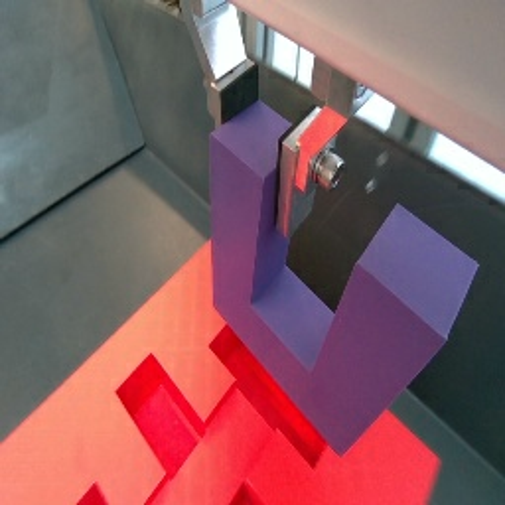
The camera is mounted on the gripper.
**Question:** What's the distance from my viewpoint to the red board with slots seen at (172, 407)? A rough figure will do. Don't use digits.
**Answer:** twenty-seven centimetres

